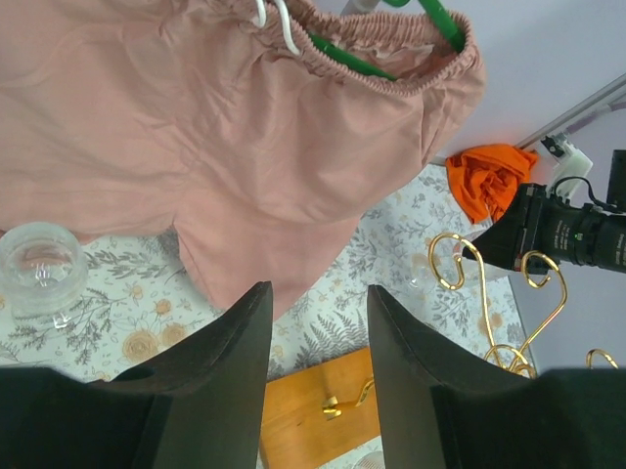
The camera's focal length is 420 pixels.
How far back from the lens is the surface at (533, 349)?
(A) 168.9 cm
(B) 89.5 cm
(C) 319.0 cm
(B)
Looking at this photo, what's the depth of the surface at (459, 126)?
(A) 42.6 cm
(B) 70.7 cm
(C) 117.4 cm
(A)
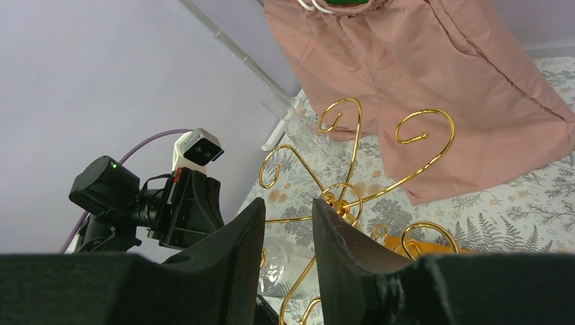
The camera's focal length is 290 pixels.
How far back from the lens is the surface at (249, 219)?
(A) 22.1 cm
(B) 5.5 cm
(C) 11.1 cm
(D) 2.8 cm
(C)
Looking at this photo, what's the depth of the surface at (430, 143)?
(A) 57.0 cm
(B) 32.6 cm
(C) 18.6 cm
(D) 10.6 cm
(A)
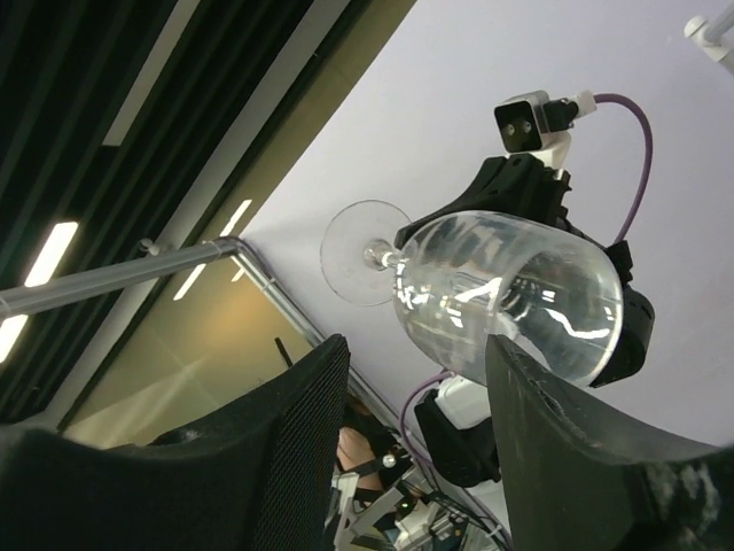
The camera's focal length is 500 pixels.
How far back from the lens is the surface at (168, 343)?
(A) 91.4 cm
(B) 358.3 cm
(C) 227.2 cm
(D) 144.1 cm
(B)
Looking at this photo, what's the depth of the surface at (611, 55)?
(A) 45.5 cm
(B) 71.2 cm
(B)
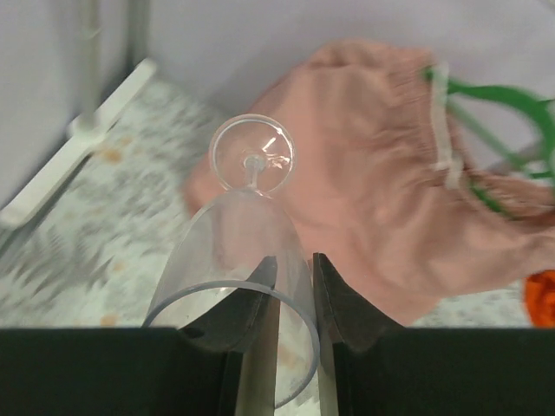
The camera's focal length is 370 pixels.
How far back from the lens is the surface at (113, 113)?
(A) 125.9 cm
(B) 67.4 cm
(B)
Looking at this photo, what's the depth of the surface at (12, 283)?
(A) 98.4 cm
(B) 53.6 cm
(B)
